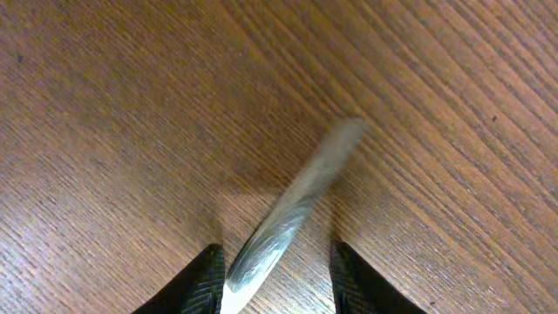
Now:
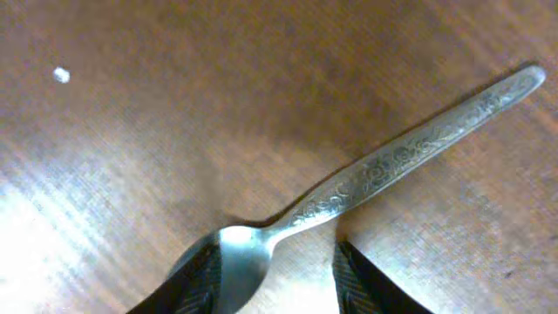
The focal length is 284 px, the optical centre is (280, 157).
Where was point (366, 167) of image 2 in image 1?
moved
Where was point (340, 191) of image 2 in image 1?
moved
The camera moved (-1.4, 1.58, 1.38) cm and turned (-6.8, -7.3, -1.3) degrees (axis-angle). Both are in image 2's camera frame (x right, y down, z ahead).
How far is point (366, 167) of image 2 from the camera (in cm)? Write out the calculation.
Same point in image 1: it moved, so can't triangulate
Depth by eye ~ 7.1 cm
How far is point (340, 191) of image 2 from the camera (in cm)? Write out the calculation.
Same point in image 1: it moved, so can't triangulate
Depth by eye ~ 7.4 cm
